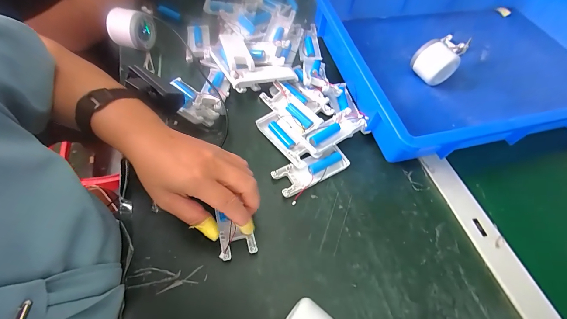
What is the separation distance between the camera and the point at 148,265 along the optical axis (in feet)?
0.930

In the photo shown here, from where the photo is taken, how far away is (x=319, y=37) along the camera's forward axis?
49.2cm

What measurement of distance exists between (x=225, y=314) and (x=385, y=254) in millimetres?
194

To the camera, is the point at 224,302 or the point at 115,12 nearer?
the point at 224,302

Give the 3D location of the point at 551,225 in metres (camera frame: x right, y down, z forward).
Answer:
(0.464, 0.114, 0.447)

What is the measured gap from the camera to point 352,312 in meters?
0.277

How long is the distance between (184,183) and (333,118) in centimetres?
23.8

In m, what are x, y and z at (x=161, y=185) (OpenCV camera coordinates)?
(-0.114, 0.025, 0.242)

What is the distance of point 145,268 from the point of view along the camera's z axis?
281 millimetres

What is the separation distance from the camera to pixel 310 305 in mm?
241

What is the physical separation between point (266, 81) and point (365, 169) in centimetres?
20.2

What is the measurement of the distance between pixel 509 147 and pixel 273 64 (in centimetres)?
42.8

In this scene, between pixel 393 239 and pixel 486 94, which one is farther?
pixel 486 94

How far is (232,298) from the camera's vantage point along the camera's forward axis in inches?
10.91

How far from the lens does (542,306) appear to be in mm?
291

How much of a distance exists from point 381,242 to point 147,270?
27.1cm

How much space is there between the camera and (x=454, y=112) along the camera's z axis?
1.446 ft

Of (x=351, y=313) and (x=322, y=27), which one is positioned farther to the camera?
(x=322, y=27)

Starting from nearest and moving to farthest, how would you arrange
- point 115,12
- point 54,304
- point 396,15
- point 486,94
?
point 54,304 → point 115,12 → point 486,94 → point 396,15

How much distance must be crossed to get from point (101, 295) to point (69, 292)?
0.028m

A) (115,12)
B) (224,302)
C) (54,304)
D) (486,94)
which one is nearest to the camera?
(54,304)

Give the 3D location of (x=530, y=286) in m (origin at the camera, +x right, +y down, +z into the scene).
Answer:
(0.287, 0.148, 0.300)

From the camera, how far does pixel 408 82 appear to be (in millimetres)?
463
